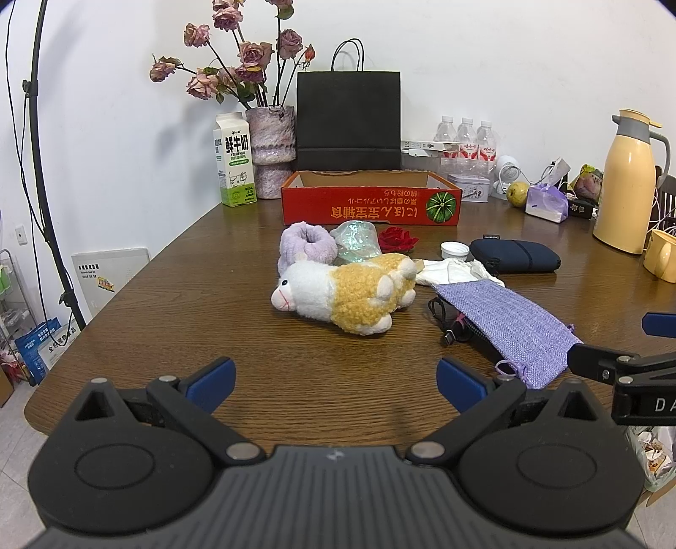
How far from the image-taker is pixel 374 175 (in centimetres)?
73.6

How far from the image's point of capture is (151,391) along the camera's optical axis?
8.0 cm

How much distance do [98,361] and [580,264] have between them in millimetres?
676

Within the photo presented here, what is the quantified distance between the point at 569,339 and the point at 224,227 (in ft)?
1.904

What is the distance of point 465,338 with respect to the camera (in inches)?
10.41

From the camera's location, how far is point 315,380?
0.762 feet

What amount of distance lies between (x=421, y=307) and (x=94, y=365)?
339 mm

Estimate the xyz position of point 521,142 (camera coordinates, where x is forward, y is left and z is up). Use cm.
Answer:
(80.2, -57.9, 43.7)

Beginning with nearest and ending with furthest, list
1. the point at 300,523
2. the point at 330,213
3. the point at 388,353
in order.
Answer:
the point at 300,523 < the point at 388,353 < the point at 330,213

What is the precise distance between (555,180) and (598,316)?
540mm

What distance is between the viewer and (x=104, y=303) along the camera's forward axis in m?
1.042

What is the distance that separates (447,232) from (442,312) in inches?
11.36

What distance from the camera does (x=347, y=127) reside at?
2.302ft

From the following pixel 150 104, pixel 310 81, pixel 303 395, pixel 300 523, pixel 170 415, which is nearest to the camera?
pixel 300 523

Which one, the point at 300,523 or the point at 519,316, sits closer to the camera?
the point at 300,523

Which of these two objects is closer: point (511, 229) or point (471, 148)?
point (511, 229)

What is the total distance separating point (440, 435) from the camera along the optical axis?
65 mm

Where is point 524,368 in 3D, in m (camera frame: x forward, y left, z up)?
(0.212, -0.148, -0.069)

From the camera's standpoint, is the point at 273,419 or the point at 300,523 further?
the point at 273,419

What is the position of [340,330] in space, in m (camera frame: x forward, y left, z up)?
(0.288, -0.003, -0.045)

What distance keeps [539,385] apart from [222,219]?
2.044 feet

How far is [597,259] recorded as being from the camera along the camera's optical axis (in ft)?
1.423

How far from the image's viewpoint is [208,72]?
1.781 ft
